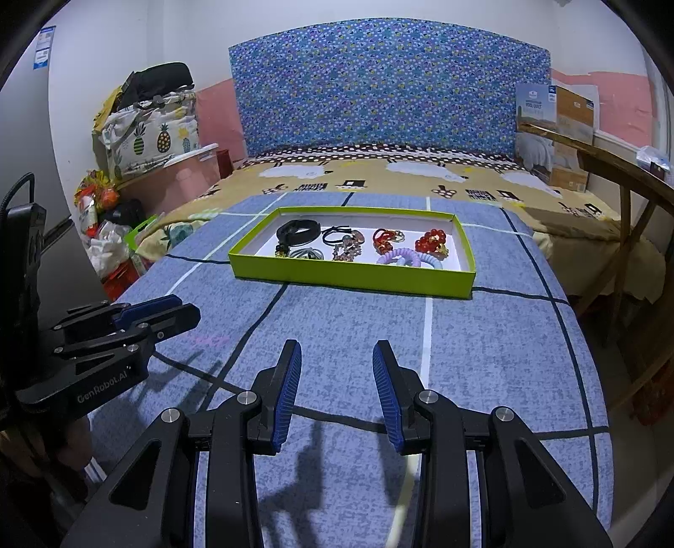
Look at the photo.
How far back from the lens is pixel x=339, y=398, in cm? Round it. Don't use digits.
Seventeen centimetres
Estimate the distance from the camera to pixel x=191, y=325. Answer in cm. Round it. Don't use digits.
Sixteen centimetres
What is the depth value of pixel x=337, y=340, in cm? Round it. Don't use digits.
Twenty-two centimetres
What is the direct line distance between pixel x=198, y=90 and pixel x=145, y=288, in cm? Round it. Don't use digits.
One hundred seventy centimetres
